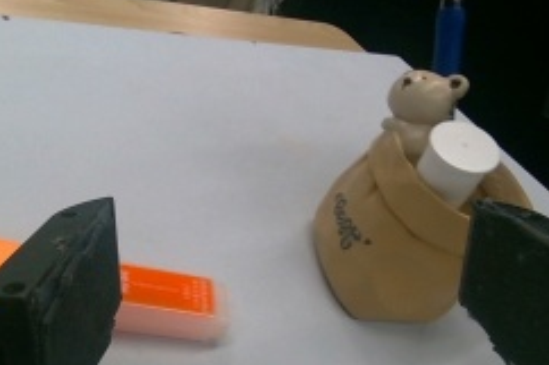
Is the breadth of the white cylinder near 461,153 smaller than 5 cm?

Yes.

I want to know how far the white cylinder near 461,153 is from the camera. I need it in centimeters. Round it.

Approx. 18 cm.

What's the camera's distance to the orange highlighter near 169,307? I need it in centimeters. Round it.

Approx. 19 cm.

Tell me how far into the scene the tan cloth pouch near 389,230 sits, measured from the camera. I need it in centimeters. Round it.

Approx. 21 cm.

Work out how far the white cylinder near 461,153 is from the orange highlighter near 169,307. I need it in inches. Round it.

Approx. 5 in.

